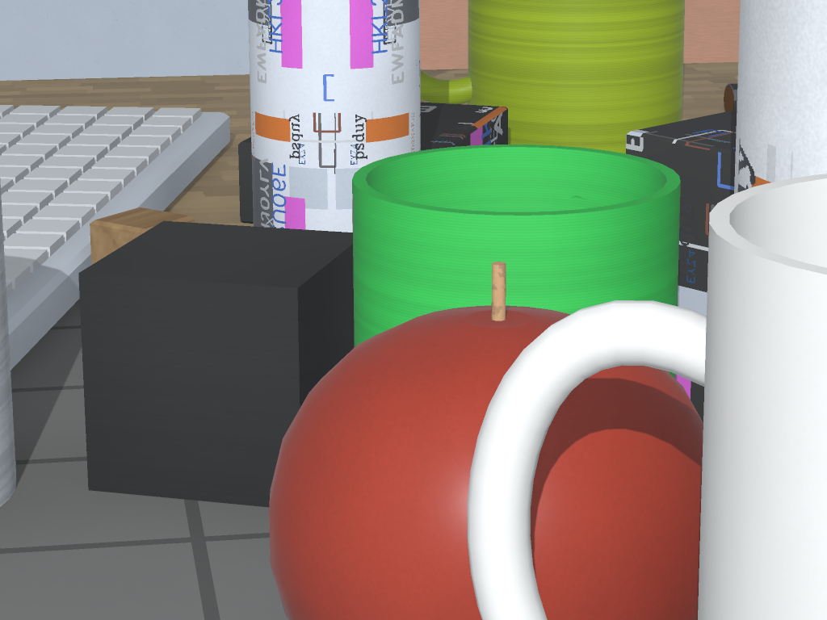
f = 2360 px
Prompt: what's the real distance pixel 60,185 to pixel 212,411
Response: 27.3 centimeters.

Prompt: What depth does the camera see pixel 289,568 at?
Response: 41.2 centimeters.

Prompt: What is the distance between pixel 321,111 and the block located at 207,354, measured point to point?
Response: 18.7 centimeters.

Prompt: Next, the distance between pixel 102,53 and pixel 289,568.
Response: 375.2 centimeters.

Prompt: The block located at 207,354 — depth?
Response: 54.1 centimeters.

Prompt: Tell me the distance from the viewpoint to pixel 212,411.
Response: 54.5 centimeters.

